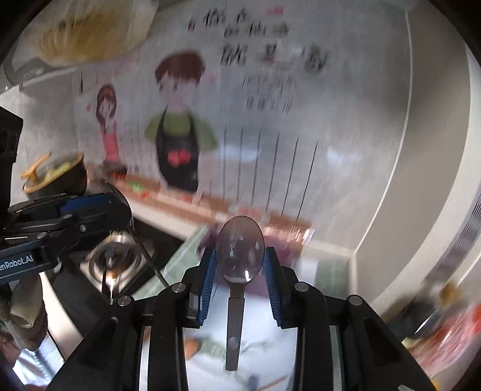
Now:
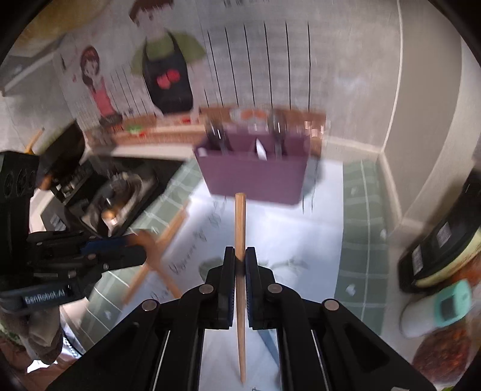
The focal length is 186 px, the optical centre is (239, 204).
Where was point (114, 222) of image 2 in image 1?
[114, 282]
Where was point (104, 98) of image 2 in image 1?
[113, 144]
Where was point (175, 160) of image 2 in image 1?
[172, 235]
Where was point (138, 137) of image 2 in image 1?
[139, 196]
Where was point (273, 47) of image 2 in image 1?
[280, 160]
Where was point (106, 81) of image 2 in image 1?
[119, 130]
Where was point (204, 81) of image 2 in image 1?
[212, 173]
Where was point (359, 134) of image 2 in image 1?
[336, 241]
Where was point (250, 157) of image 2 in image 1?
hidden
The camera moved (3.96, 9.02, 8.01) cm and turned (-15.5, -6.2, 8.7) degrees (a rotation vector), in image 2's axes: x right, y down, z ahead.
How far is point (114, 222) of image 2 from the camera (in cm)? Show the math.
Same point in image 1: (114, 282)
Lens distortion: too large to triangulate
Depth ≈ 34.9 cm
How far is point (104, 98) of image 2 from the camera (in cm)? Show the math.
Same point in image 1: (113, 144)
Lens distortion: too large to triangulate
Depth ≈ 48.4 cm
